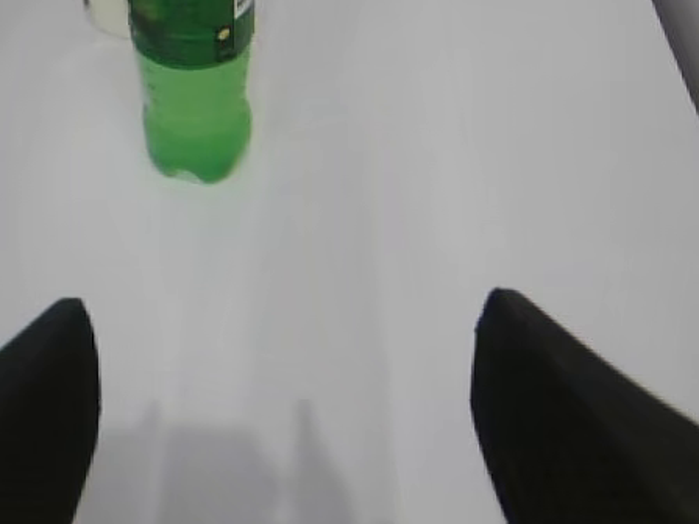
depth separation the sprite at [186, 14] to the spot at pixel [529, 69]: 17 cm.
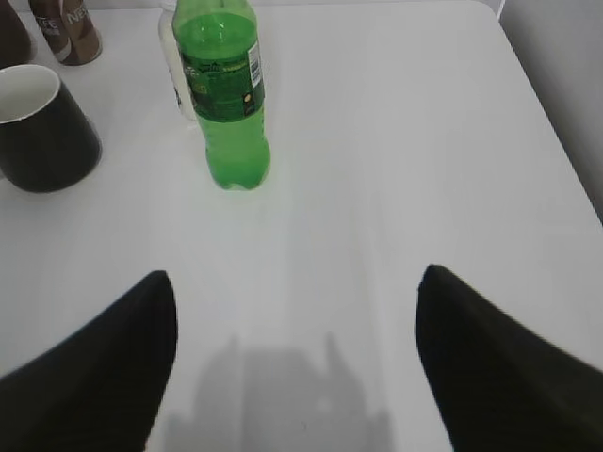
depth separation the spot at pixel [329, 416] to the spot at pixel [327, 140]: 15 cm.
